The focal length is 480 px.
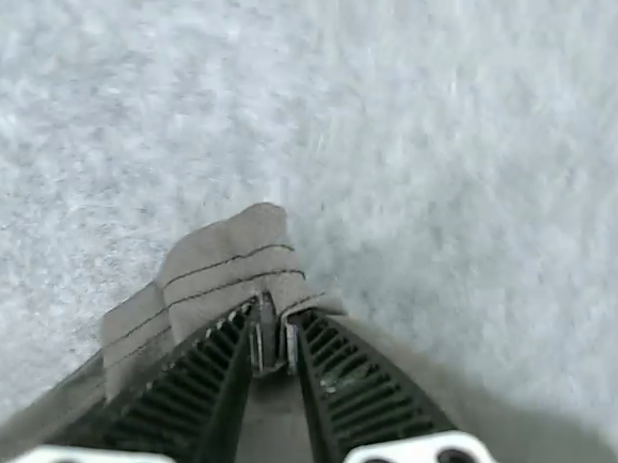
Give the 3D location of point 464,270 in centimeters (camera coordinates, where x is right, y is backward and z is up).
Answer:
(7.7, -24.3, -1.9)

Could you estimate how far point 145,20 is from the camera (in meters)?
0.193

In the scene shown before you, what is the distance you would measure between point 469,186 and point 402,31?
0.258 feet

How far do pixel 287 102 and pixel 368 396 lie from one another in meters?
0.149

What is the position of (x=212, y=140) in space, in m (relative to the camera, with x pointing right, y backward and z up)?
(-0.041, -0.206, 0.039)

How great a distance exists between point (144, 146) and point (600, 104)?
219 millimetres

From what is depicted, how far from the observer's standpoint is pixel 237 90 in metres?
0.205

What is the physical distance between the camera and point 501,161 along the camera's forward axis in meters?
0.240

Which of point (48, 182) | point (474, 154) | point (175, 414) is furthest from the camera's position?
point (474, 154)

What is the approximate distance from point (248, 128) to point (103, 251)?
0.081 m

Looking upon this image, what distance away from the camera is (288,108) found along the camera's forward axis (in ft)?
0.693

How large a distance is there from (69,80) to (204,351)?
0.140 metres

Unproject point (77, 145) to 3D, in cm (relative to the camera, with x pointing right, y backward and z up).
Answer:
(-9.4, -19.5, 3.5)

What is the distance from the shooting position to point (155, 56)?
0.643ft

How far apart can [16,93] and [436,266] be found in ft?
0.646

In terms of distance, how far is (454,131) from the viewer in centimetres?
23.2

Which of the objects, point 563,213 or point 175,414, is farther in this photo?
point 563,213

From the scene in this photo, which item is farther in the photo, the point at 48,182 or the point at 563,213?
the point at 563,213

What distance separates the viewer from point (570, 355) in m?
0.264

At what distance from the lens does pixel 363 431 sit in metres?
0.083

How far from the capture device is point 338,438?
0.081m

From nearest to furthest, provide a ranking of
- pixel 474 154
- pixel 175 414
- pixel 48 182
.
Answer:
pixel 175 414, pixel 48 182, pixel 474 154

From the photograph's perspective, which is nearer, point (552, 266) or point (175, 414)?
point (175, 414)
